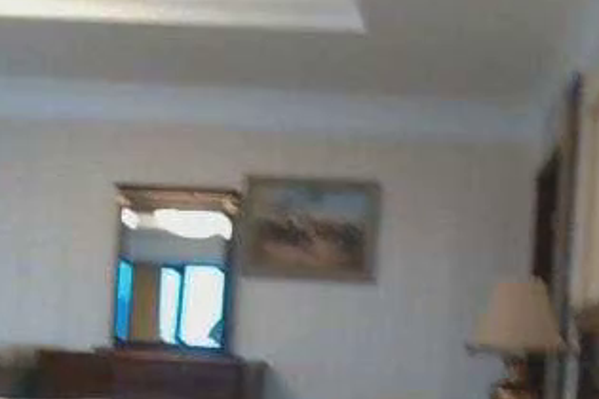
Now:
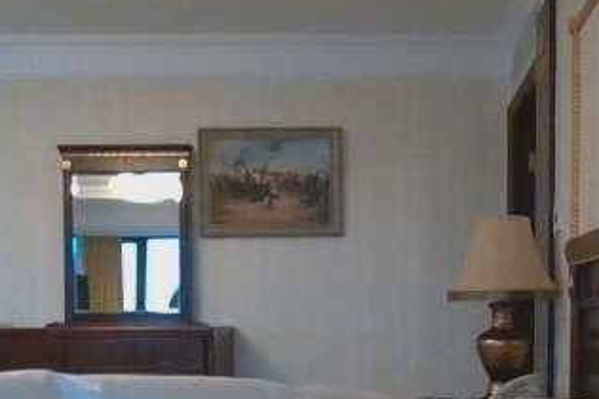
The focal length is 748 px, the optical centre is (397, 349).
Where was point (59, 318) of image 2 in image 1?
[106, 343]
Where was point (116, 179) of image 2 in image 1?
[163, 212]
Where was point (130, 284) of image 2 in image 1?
[168, 311]
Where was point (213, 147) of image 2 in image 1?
[259, 193]
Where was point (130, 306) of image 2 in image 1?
[168, 334]
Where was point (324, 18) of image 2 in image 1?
[369, 82]
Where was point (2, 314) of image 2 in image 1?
[54, 335]
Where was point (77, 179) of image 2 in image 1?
[128, 212]
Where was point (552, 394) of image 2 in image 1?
out of view
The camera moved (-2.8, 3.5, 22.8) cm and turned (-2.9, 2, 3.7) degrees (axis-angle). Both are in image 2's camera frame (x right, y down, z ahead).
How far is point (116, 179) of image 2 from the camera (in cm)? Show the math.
Match in image 1: (163, 212)
Lens distortion: small
Corrected for the turn = (163, 212) rotated by (2.9, -2, -3.7) degrees = (122, 187)
Shift in y = 187 - 179 = 8 px, too small to triangulate
Estimated depth ≈ 411.3 cm
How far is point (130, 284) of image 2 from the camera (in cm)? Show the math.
Match in image 1: (168, 311)
Lens distortion: small
Corrected for the turn = (168, 311) rotated by (2.9, -2, -3.7) degrees = (135, 288)
Shift in x = 135 - 130 = 5 px, too small to triangulate
Estimated depth ≈ 414.9 cm
